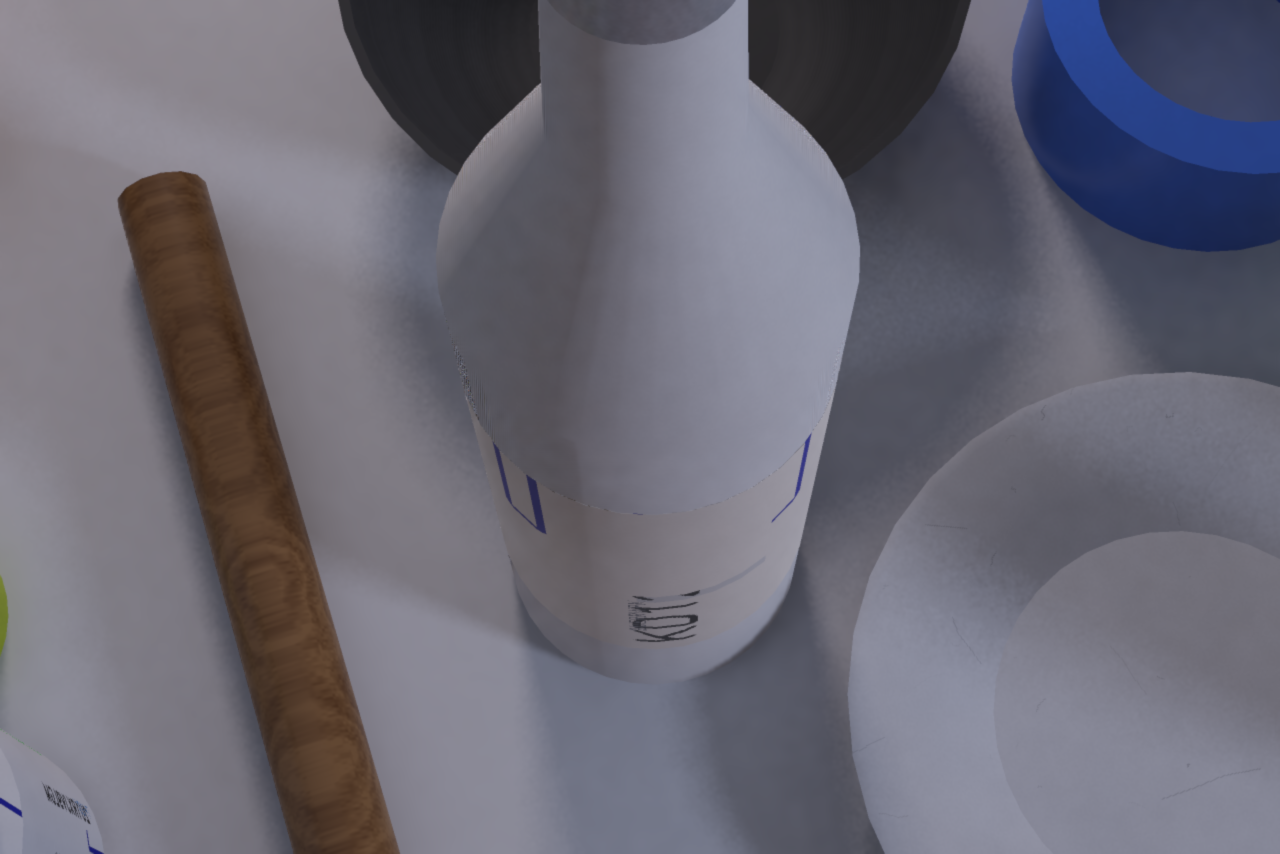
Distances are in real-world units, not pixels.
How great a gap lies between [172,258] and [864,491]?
195mm

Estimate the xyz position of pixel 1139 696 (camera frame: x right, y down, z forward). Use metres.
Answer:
(0.128, 0.069, 0.517)

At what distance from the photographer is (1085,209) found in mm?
567

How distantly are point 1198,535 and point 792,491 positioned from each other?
16.6 cm

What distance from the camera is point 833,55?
1.884 ft

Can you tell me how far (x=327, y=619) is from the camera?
1.681ft

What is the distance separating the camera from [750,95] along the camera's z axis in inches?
12.49

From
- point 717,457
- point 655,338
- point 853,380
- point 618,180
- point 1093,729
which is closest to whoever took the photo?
point 618,180

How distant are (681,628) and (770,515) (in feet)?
0.213

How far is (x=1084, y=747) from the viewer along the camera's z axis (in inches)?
20.17

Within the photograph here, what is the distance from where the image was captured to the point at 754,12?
0.585m

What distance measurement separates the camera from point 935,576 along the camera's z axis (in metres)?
0.517

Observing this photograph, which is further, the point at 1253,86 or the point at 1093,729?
the point at 1253,86

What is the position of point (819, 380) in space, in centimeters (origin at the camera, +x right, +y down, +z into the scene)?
(3.2, -0.8, 35.8)

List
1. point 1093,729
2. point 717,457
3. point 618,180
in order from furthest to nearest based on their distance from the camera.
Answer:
1. point 1093,729
2. point 717,457
3. point 618,180

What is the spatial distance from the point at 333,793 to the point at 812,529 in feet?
0.471

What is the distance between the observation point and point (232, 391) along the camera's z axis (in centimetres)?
52.6

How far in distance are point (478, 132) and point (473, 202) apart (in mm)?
219

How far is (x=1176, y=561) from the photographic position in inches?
20.81

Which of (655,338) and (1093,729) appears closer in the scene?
(655,338)

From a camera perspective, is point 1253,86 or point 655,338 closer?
point 655,338

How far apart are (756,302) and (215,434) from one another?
9.10 inches

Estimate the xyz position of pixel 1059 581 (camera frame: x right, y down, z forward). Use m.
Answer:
(0.110, 0.040, 0.527)
